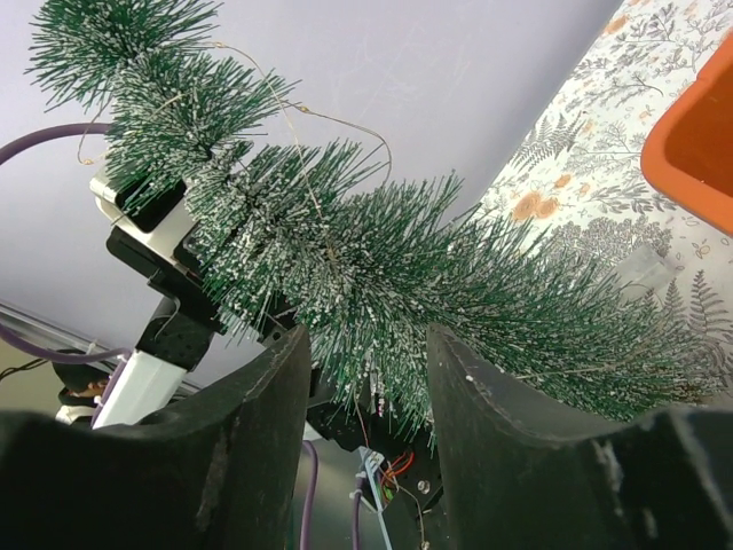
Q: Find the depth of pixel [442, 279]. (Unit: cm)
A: Around 21.2 centimetres
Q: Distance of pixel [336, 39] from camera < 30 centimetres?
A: No
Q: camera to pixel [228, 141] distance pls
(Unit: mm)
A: Around 180 millimetres
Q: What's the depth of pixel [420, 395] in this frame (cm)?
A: Around 21.4 centimetres
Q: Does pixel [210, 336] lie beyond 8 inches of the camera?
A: Yes
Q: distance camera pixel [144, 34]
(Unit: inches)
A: Around 6.8 inches
